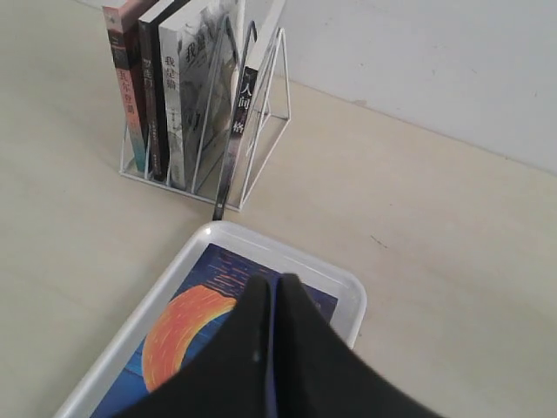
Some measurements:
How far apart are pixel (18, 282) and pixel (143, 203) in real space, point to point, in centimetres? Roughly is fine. The distance is about 15 cm.
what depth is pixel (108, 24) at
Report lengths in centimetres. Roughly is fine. About 40 cm from the camera.
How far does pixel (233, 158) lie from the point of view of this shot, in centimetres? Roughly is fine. Its depth is about 41 cm.
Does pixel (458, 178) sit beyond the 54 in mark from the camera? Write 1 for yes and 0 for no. 0
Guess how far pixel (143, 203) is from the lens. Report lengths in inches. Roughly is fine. Its depth is about 20 in.
